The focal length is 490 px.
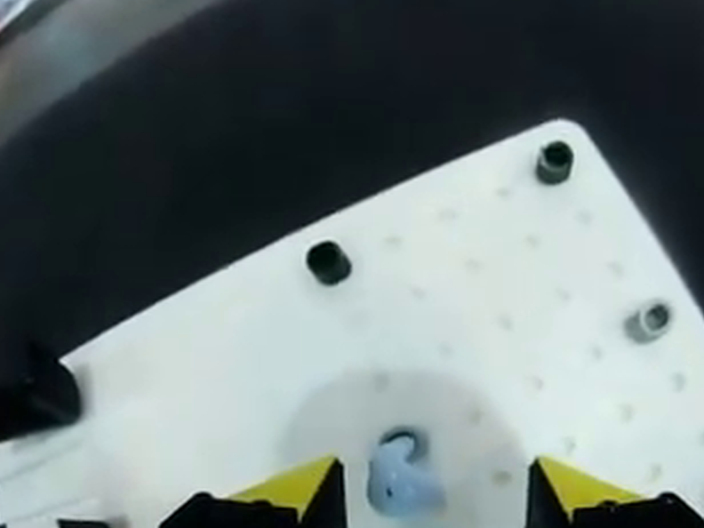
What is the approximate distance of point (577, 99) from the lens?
164 millimetres

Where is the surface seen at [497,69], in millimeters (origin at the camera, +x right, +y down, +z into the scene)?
(55, -79, 178)

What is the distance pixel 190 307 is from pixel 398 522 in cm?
10.0

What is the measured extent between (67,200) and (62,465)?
129mm

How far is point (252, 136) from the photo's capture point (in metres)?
0.196

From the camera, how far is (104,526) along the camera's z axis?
0.135 m

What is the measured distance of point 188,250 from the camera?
18.1 centimetres

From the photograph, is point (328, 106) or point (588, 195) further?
point (328, 106)

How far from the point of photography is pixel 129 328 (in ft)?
0.564

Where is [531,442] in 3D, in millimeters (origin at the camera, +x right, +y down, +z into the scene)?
(48, 49, 119)

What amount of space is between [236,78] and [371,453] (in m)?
0.176

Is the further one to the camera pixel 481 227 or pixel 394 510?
pixel 481 227

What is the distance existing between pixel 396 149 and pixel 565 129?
0.202 feet

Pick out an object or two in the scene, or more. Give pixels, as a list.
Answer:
- blue earbud (405, 474)

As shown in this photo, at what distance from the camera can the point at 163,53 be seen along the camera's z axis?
246 millimetres

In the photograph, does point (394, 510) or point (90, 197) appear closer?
point (394, 510)

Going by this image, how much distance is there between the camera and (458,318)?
139 millimetres

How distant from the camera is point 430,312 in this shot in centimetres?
14.2
